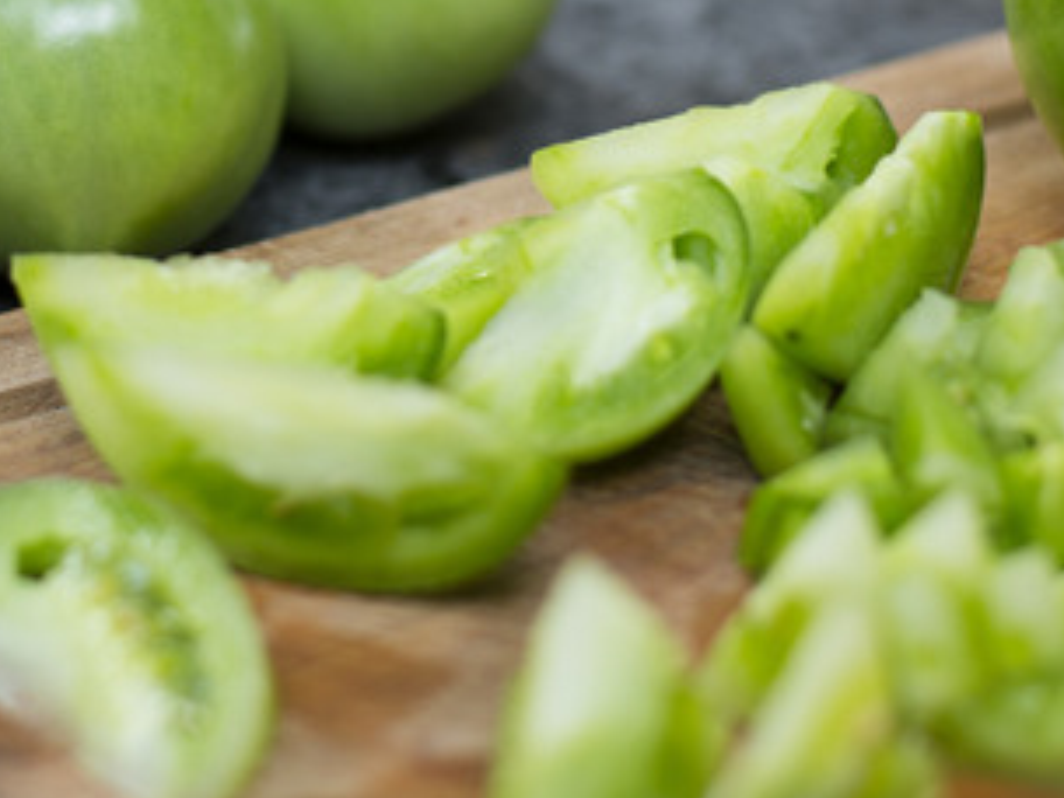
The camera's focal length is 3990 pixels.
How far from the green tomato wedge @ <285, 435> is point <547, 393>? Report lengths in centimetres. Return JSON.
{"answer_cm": 4.3}
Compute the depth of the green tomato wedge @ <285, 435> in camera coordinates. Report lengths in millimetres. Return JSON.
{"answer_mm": 495}
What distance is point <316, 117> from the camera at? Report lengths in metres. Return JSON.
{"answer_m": 0.630}
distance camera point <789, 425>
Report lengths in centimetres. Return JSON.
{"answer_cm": 51.9}
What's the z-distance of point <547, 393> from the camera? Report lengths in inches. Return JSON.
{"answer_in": 20.5}
